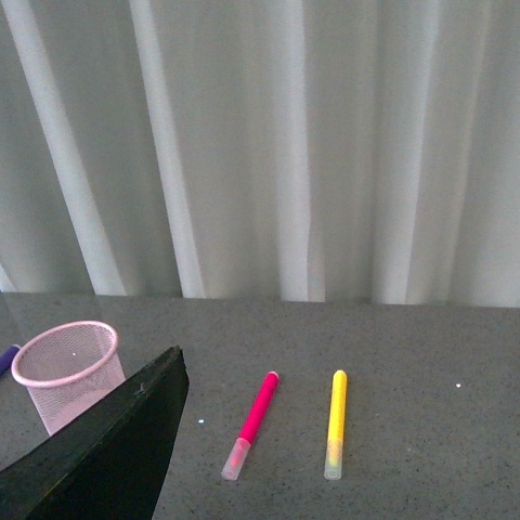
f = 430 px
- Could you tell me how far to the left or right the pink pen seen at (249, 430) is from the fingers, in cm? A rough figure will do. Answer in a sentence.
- That's 8 centimeters left.
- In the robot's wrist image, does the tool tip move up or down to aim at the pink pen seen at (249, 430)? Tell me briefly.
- Down from the camera's view.
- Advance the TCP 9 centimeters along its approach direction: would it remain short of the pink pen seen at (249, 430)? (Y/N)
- Y
